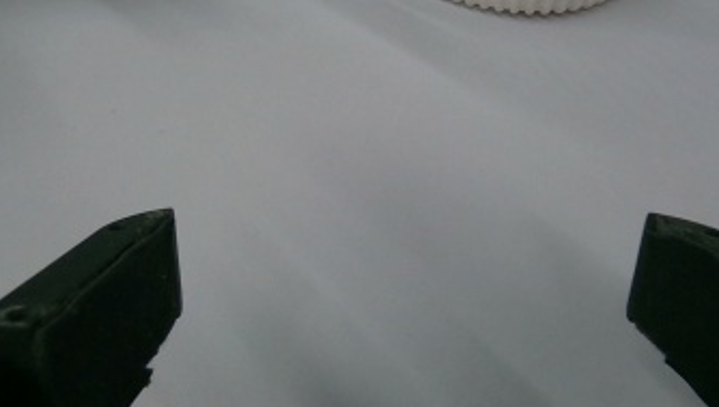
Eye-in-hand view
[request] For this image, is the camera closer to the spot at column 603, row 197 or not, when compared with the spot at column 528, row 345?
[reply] no
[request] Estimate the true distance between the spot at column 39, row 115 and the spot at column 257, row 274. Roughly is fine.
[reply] about 6 in
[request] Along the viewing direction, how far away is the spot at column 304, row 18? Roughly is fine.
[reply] about 9 in
